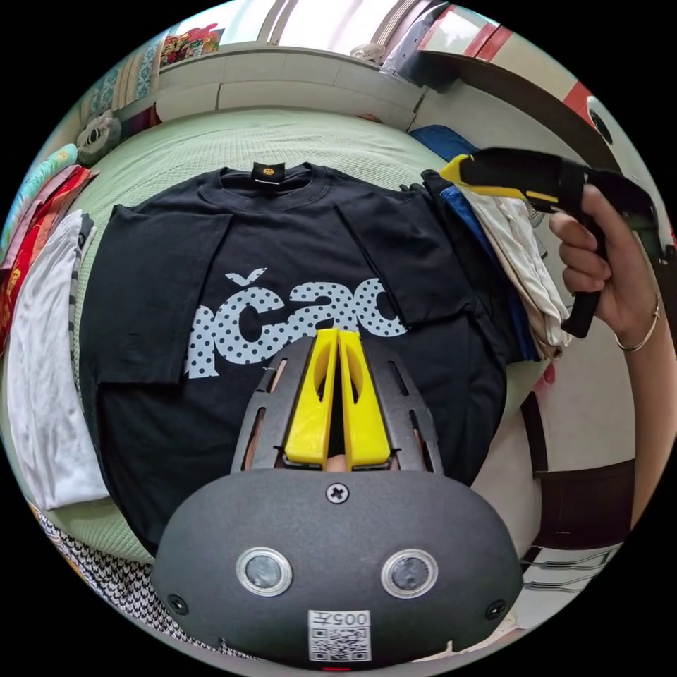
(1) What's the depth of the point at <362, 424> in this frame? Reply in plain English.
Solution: Along the camera's viewing axis, the point at <362, 424> is 7 cm out.
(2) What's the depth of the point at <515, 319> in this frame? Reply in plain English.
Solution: Along the camera's viewing axis, the point at <515, 319> is 20 cm out.
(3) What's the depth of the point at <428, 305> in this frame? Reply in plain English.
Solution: Along the camera's viewing axis, the point at <428, 305> is 21 cm out.
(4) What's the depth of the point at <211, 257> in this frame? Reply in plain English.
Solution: Along the camera's viewing axis, the point at <211, 257> is 16 cm out.
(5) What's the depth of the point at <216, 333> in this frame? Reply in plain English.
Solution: Along the camera's viewing axis, the point at <216, 333> is 15 cm out.
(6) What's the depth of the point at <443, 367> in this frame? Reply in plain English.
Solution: Along the camera's viewing axis, the point at <443, 367> is 19 cm out.
